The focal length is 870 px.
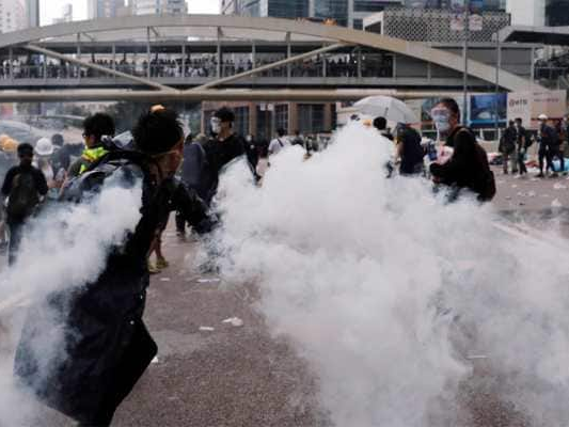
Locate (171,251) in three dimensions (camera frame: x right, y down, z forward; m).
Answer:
(-1.60, 0.53, 12.30)

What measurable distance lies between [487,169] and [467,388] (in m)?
2.58

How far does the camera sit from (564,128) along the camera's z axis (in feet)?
96.8

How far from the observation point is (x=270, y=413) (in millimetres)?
4929

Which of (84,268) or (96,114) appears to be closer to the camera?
(84,268)

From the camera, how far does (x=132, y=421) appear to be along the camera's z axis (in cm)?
486

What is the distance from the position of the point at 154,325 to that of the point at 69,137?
1347 centimetres

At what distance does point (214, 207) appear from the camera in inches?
192

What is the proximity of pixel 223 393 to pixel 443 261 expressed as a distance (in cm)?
156

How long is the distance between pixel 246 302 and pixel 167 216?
4099 mm

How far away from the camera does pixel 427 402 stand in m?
4.57

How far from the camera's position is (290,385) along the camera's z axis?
215 inches

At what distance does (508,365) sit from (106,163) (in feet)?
9.94

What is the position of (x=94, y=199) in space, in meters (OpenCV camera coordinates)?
(-0.78, -0.06, 3.59)

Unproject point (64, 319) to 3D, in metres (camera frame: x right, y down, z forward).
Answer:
(-0.90, 0.44, 3.57)

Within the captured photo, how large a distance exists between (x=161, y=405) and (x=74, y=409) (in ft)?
5.33

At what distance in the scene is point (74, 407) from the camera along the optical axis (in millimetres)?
3556

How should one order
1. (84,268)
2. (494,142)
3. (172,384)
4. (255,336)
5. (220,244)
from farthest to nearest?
(494,142) → (255,336) → (172,384) → (220,244) → (84,268)

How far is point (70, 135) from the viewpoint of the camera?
22.0 meters

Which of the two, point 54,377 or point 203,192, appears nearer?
point 54,377

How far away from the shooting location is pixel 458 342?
6.01 metres

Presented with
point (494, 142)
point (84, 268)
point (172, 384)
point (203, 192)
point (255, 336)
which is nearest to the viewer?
point (84, 268)

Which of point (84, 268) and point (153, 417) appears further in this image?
point (153, 417)
